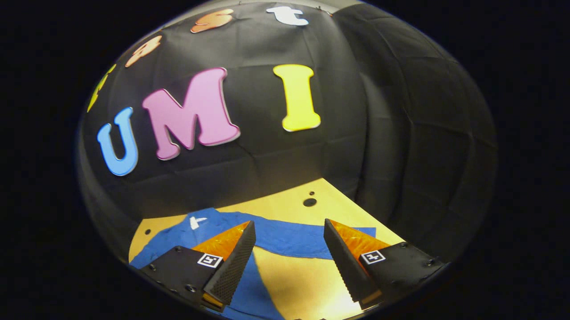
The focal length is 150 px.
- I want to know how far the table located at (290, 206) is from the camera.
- 52.3 cm
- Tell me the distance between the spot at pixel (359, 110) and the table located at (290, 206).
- 59.8 cm
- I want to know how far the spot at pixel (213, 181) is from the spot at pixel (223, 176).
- 5.6 cm
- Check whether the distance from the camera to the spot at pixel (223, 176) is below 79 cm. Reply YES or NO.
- YES
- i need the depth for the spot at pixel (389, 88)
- 44.9 cm
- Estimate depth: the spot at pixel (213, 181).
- 52.7 cm
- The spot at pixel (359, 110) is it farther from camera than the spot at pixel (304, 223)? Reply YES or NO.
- YES
